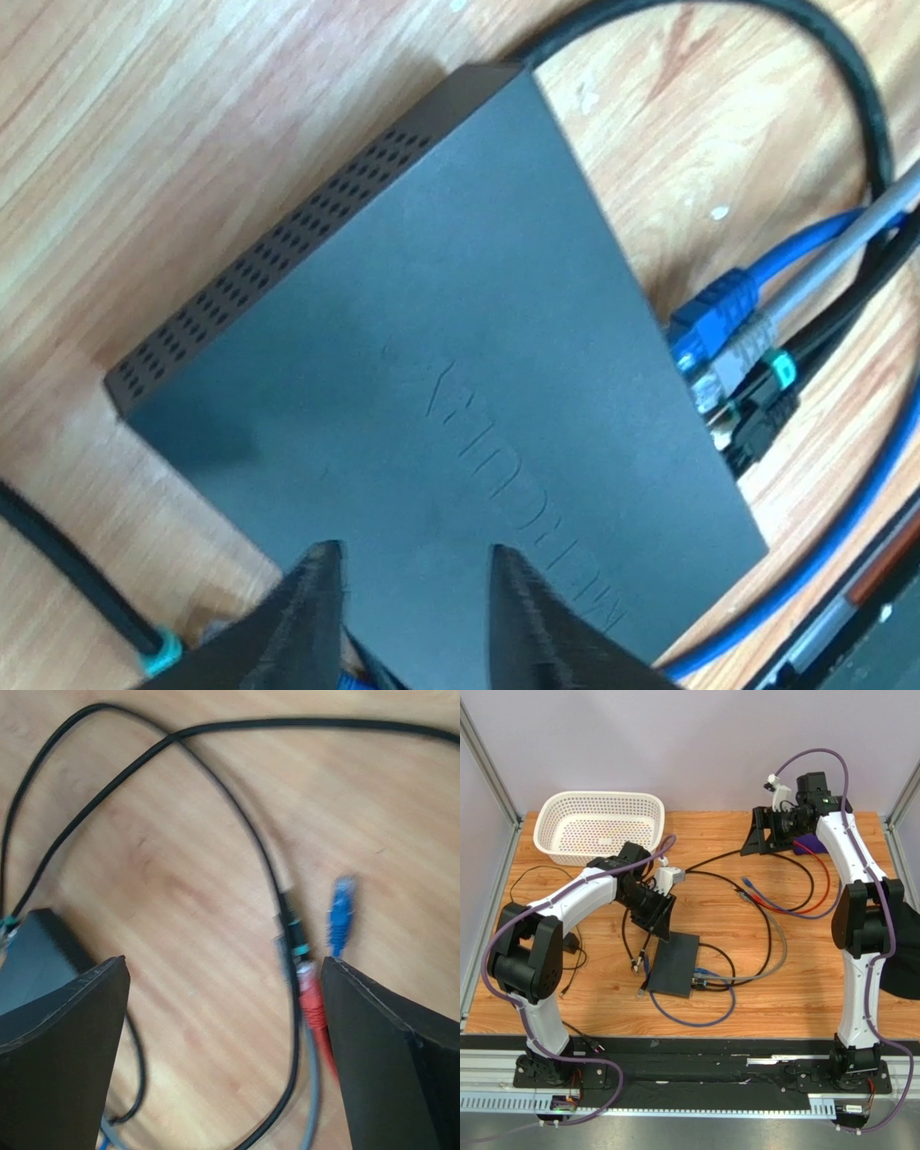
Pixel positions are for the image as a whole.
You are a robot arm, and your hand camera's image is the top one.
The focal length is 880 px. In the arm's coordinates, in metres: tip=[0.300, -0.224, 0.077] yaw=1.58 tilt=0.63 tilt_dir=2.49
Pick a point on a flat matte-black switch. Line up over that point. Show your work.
Flat matte-black switch: pixel (457, 412)
Going straight down, the gripper lands at: (342, 490)
Gap right in the image ≈ 0.026 m
Gap up in the image ≈ 0.013 m
Image right, in the arm's axes = (cos(yaw), sin(yaw)) = (cos(1.58), sin(1.58)) = (-0.009, 1.000)
Image up, in the arm's axes = (-sin(yaw), cos(yaw)) = (-1.000, -0.009)
Move = gap right · image right + gap up · image up = 0.026 · (-0.009, 1.000) + 0.013 · (-1.000, -0.009) = (-0.013, 0.026) m
Target = tip + move = (0.300, -0.224) + (-0.013, 0.026) = (0.287, -0.198) m
Length of the move = √((-0.013)² + 0.026²) = 0.029 m
Lined up before the move (within 0.02 m)? 0.029 ≥ 0.02, so no
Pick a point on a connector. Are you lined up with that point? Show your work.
Connector: pixel (711, 335)
Going straight down, the gripper lands at: (342, 490)
Gap right in the image ≈ 0.102 m
Gap up in the image ≈ 0.020 m
Image right, in the arm's axes = (cos(yaw), sin(yaw)) = (cos(1.58), sin(1.58)) = (-0.009, 1.000)
Image up, in the arm's axes = (-sin(yaw), cos(yaw)) = (-1.000, -0.009)
Move = gap right · image right + gap up · image up = 0.102 · (-0.009, 1.000) + 0.020 · (-1.000, -0.009) = (-0.021, 0.102) m
Target = tip + move = (0.300, -0.224) + (-0.021, 0.102) = (0.279, -0.122) m
Length of the move = √((-0.021)² + 0.102²) = 0.104 m
Lined up (within 0.02 m)? 0.104 ≥ 0.02, so no
